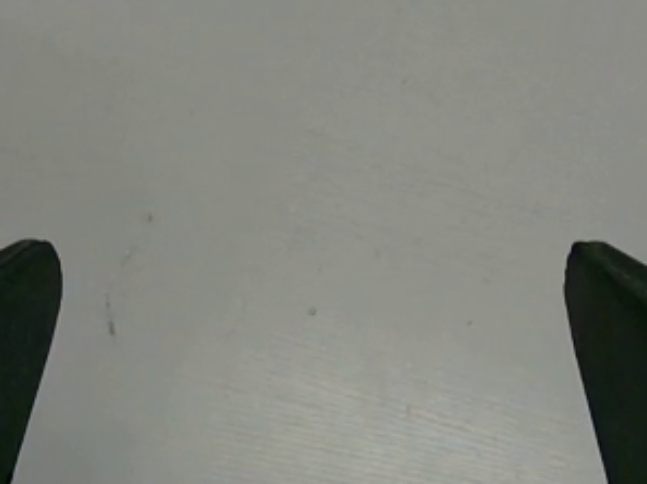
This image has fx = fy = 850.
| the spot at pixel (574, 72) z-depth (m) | 0.498 |
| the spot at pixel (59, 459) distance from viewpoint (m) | 0.369 |
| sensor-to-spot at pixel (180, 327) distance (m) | 0.396 |
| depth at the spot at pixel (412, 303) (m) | 0.432 |
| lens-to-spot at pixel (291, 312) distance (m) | 0.413 |
